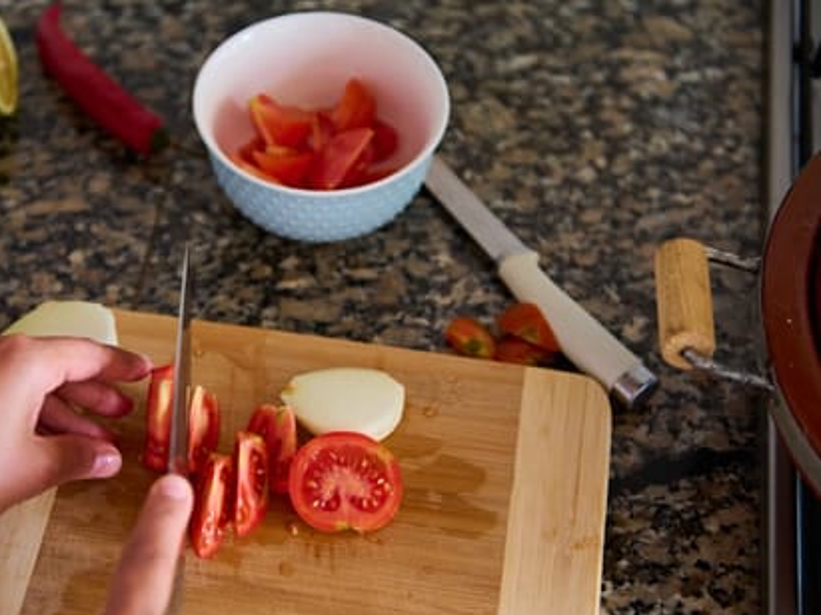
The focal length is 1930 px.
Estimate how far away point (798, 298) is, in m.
0.855
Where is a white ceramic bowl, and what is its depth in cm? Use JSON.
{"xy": [318, 84], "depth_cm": 111.2}
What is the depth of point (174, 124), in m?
1.162
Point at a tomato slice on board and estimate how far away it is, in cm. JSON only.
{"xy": [344, 482], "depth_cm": 93.3}
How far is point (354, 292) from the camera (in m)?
1.078
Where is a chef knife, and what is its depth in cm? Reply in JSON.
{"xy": [178, 418], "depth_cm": 89.1}
